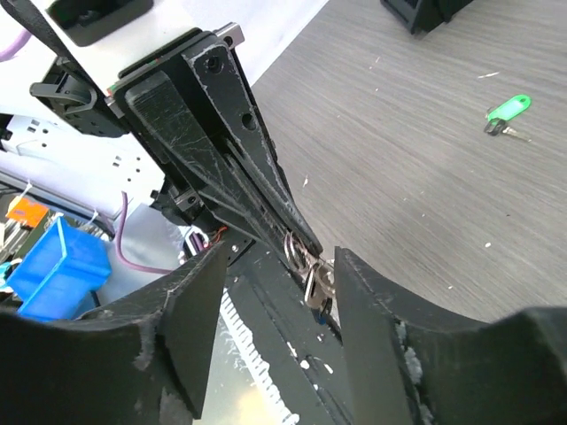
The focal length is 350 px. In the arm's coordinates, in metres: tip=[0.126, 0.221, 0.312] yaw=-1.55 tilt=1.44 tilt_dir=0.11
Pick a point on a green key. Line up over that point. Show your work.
Green key: pixel (507, 112)
Where the gripper would land: (437, 351)
Gap right in the image ≈ 0.140 m
Gap up in the image ≈ 0.263 m
Image right, in the arm's axes = (cos(yaw), sin(yaw)) = (cos(-1.55), sin(-1.55)) = (0.021, -1.000)
Image up, in the arm's axes = (-sin(yaw), cos(yaw)) = (1.000, 0.021)
Move = gap right · image right + gap up · image up = 0.140 · (0.021, -1.000) + 0.263 · (1.000, 0.021) = (0.266, -0.134) m
New position = tip + move = (0.126, 0.221) + (0.266, -0.134) = (0.392, 0.087) m
Distance to move = √(0.266² + (-0.134)²) = 0.298 m
Lined up already (within 0.02 m)? 0.298 ≥ 0.02, so no
